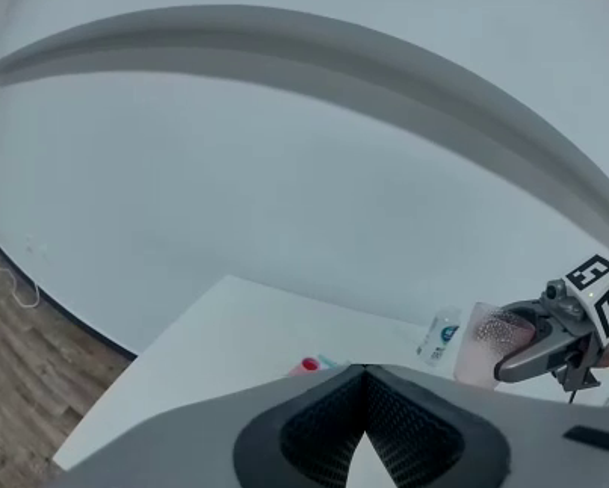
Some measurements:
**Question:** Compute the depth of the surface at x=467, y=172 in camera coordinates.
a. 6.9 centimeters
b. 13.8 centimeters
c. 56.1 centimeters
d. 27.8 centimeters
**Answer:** c. 56.1 centimeters

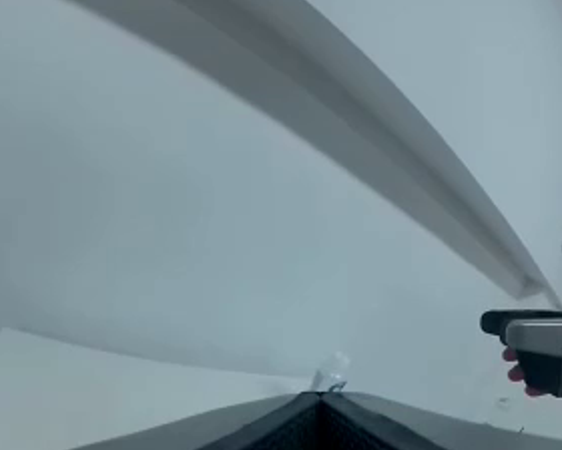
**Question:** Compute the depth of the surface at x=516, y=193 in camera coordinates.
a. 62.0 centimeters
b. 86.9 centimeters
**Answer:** b. 86.9 centimeters

